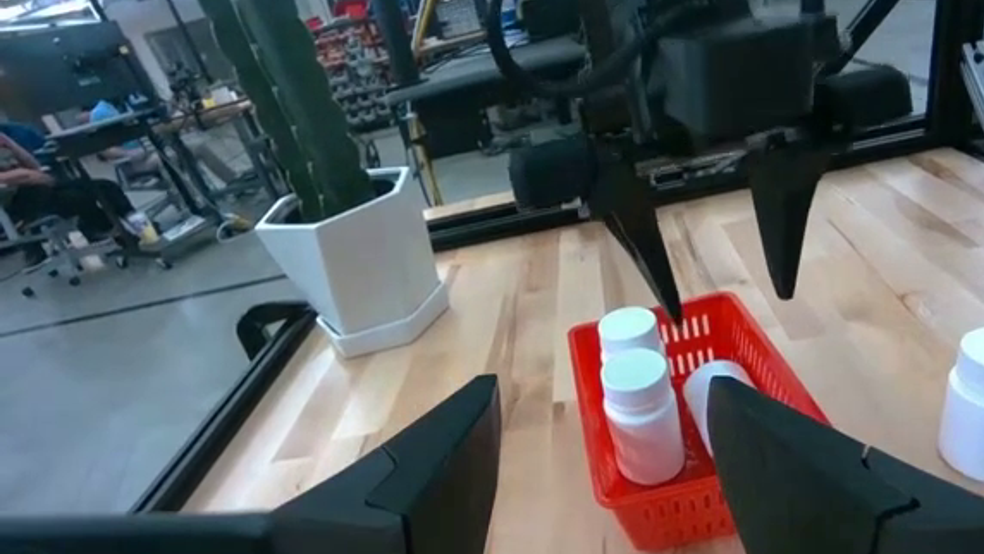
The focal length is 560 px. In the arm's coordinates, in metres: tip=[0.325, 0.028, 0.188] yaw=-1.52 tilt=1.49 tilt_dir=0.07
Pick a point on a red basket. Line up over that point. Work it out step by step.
Red basket: at (675, 513)
Where the gripper would land: below the picture
Gap right in the picture ~ 0.013 m
Gap up in the picture ~ 0.102 m
Picture right, in the arm's axes = (cos(yaw), sin(yaw)) = (cos(-1.52), sin(-1.52)) = (0.051, -0.999)
Picture up, in the arm's axes = (-sin(yaw), cos(yaw)) = (0.999, 0.051)
Move = gap right * picture right + gap up * picture up = 0.013 * (0.051, -0.999) + 0.102 * (0.999, 0.051) = (0.103, -0.008) m
Target = tip + move = (0.325, 0.028) + (0.103, -0.008) = (0.428, 0.020) m
Distance to move = sqrt(0.103**2 + (-0.008)**2) = 0.103 m
Lined up before moving (within 0.02 m)? 0.103 >= 0.02, so no
